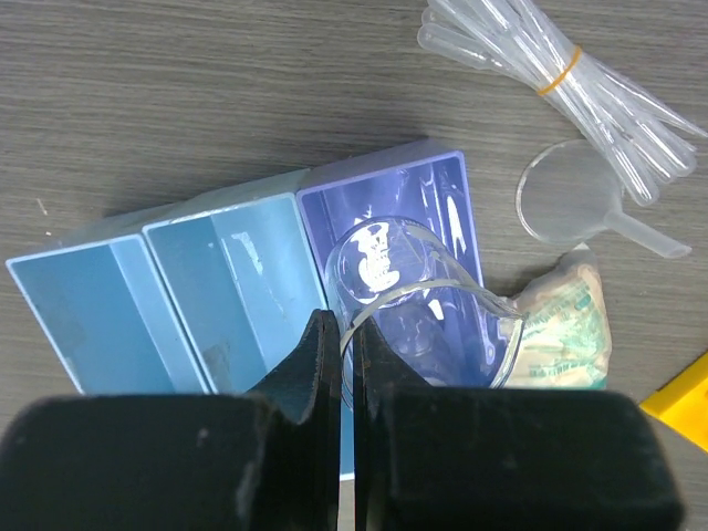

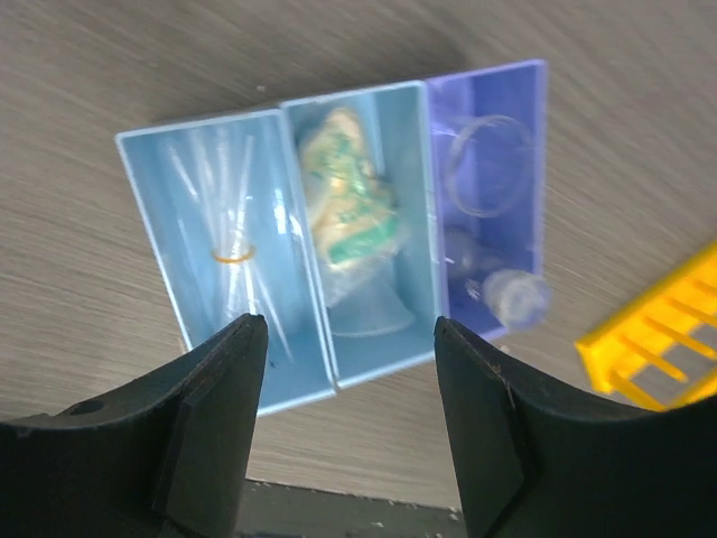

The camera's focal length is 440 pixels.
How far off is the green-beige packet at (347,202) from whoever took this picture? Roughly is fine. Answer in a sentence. It's about 27cm away.
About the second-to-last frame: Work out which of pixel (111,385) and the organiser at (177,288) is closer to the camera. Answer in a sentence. That would be the organiser at (177,288).
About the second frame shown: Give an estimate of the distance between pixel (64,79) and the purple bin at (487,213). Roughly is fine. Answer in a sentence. It comes to 25cm.
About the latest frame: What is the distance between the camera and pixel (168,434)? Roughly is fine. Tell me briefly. Somewhere near 7cm.
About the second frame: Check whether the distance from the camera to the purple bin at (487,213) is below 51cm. Yes.
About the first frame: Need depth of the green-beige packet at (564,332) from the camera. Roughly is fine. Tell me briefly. Maybe 26cm.
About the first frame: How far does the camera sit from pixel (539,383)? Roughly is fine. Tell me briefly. 28cm.
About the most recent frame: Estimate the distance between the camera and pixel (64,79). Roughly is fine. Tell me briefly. Around 23cm.
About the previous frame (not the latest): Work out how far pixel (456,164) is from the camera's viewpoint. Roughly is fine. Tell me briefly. Depth: 18cm.
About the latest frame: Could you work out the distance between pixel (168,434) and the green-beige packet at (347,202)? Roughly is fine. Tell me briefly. Around 21cm.
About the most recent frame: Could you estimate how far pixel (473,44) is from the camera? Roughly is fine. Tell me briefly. Roughly 30cm.
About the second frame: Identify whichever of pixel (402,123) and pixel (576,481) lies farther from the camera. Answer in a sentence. Pixel (402,123) is deeper.
